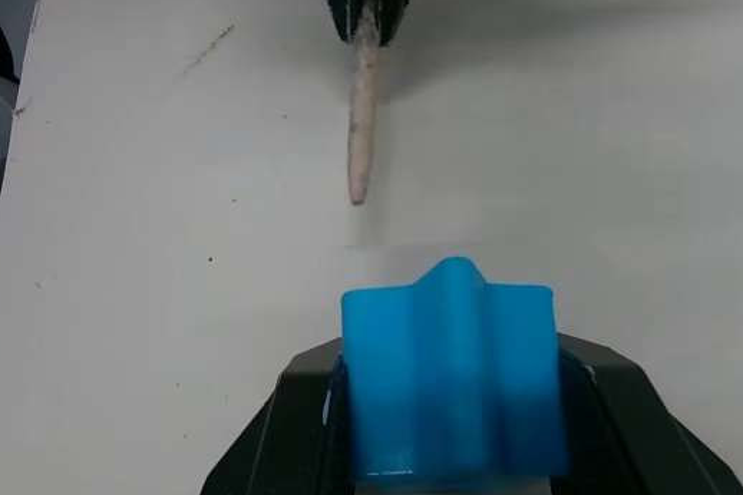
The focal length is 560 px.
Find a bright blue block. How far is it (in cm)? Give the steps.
Position in the image: (452, 383)
Edge pixels: (349, 380), (558, 364)
Size in the image = sqrt((558 - 349)^2 + (380 - 364)^2) = 210 px
Actual size ≈ 3.0 cm
Depth = focal length * actual size / size in the image = 560 * 3.0 / 210 = 8.0 cm
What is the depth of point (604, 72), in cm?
13.2
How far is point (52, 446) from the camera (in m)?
0.10
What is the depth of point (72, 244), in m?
0.11
